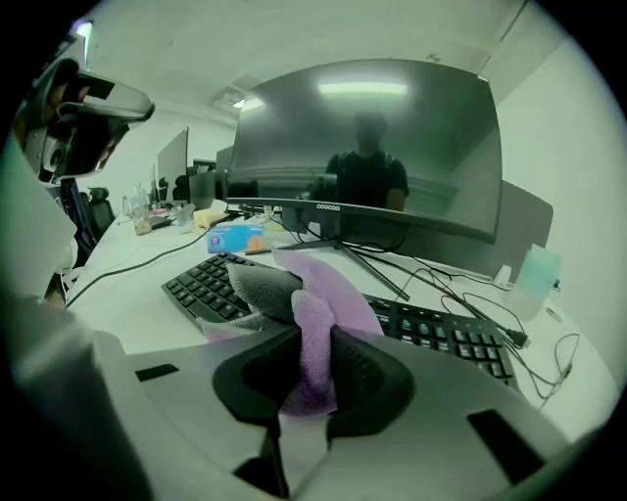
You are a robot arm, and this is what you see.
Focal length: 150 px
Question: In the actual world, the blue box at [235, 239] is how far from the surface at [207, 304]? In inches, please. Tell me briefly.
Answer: Around 8.4 inches.

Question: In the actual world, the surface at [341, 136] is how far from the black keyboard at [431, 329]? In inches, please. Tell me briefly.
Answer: Around 13.2 inches.

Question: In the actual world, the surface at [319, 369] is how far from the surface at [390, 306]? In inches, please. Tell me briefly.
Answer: Around 4.4 inches.

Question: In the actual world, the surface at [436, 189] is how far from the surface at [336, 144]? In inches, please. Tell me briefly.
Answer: Around 7.8 inches.

